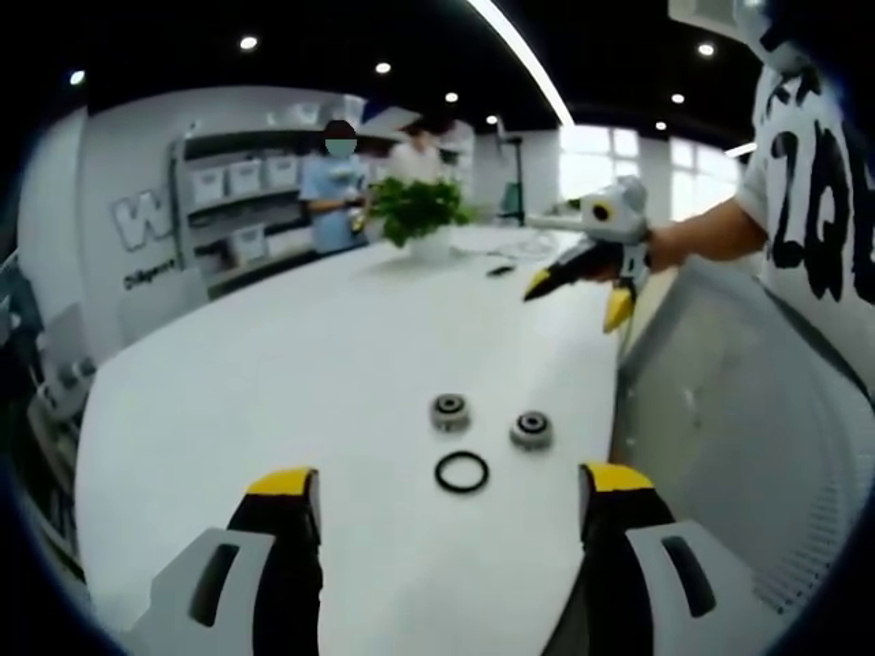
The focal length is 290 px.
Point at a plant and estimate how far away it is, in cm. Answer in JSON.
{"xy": [414, 208], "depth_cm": 84.5}
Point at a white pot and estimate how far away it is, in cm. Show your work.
Location: (432, 249)
Edges: (411, 246), (450, 244)
Apparent span = √((450 - 411)² + (246 - 244)²) = 39 px
Physical span ≈ 13.4 cm
Depth = focal length × physical span / apparent span = 290 × 13.4 / 39 = 99.6 cm
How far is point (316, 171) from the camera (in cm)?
150.8
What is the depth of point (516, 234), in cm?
155.7
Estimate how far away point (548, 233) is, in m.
1.636
